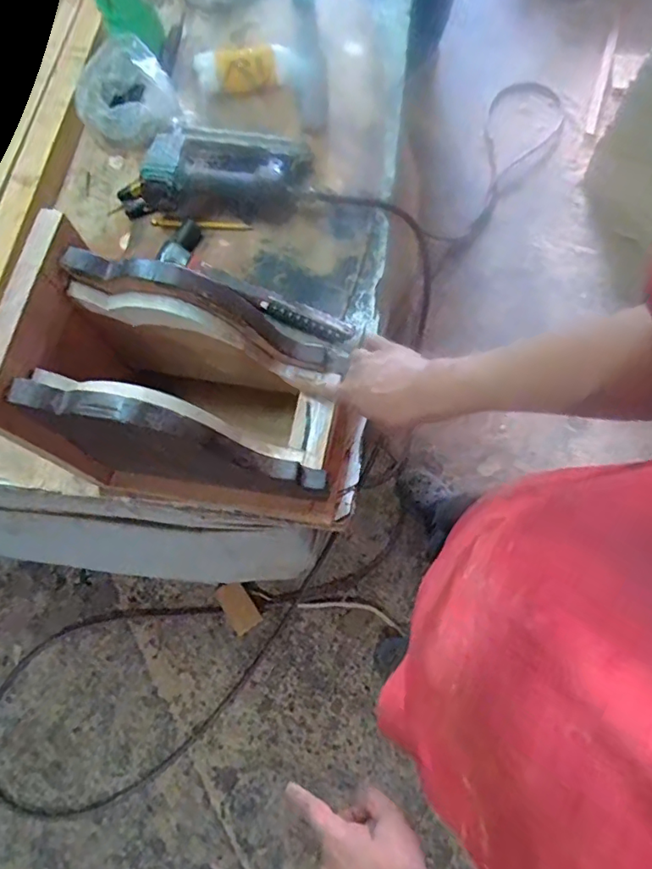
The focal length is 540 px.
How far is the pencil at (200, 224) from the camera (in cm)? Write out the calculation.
Opposite edges: (150, 222), (253, 228)
True size across the line of sight: about 15.6 cm
Size in the image = sqrt((253 - 150)^2 + (228 - 222)^2) = 103 px
Distance = focal length * true size / size in the image = 540 * 15.6 / 103 = 81.8 cm
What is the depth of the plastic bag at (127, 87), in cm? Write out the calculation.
Opposite edges: (97, 48), (170, 126)
True size across the line of sight: about 16.7 cm
Size in the image = sqrt((170 - 97)^2 + (126 - 48)^2) = 107 px
Distance = focal length * true size / size in the image = 540 * 16.7 / 107 = 84.3 cm
